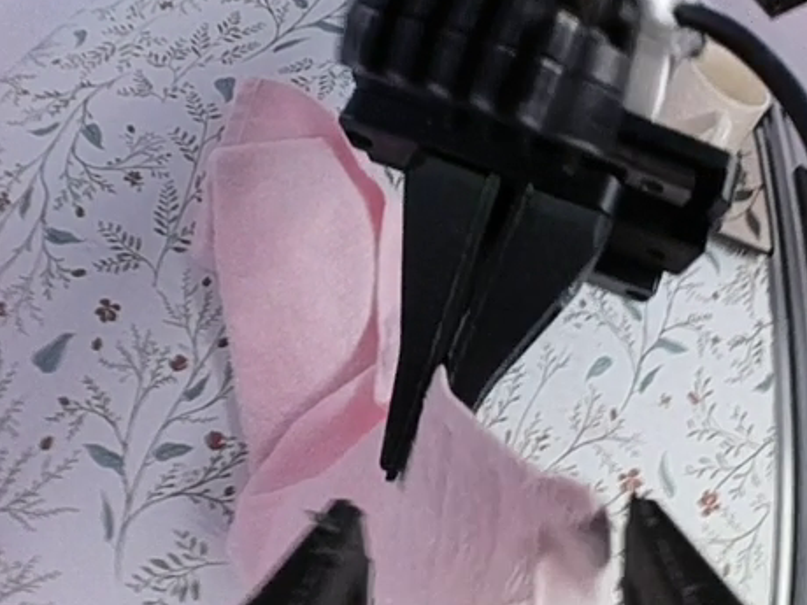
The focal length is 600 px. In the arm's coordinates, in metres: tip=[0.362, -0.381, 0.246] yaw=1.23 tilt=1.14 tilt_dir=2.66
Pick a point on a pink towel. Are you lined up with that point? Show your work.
Pink towel: pixel (271, 220)
Spot straight below the gripper: (365, 592)
Gap right in the picture ≈ -0.092 m
Gap up in the picture ≈ 0.232 m
Picture right, in the arm's axes = (cos(yaw), sin(yaw)) = (cos(1.23), sin(1.23)) = (0.334, 0.942)
Picture up, in the arm's axes = (-sin(yaw), cos(yaw)) = (-0.942, 0.334)
Move = gap right · picture right + gap up · picture up = -0.092 · (0.334, 0.942) + 0.232 · (-0.942, 0.334) = (-0.249, -0.009) m
Target = tip + move = (0.362, -0.381) + (-0.249, -0.009) = (0.113, -0.390) m
Distance to move = √((-0.249)² + (-0.009)²) = 0.249 m
Lined up (within 0.02 m)? 0.249 ≥ 0.02, so no
